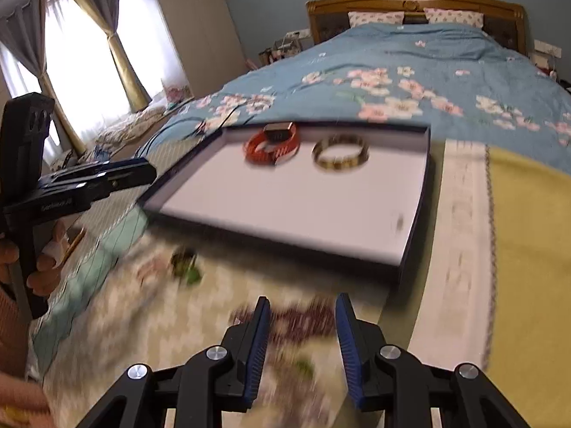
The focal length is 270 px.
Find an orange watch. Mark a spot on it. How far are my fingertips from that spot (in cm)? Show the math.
Where the fingertips would meet: at (303, 312), depth ≈ 12.9 cm
Orange watch: at (283, 138), depth ≈ 32.6 cm
Forward = object depth - fingertip depth = 32.6 - 12.9 = 19.7 cm
Right of the fingertips ≈ -2.3 cm
Down from the fingertips ≈ -16.7 cm
Total distance = √(forward² + right² + down²) = √(19.7² + (-2.3)² + (-16.7)²) = 25.9 cm
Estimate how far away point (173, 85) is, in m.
2.115
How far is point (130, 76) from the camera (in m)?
1.734
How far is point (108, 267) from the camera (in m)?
0.251
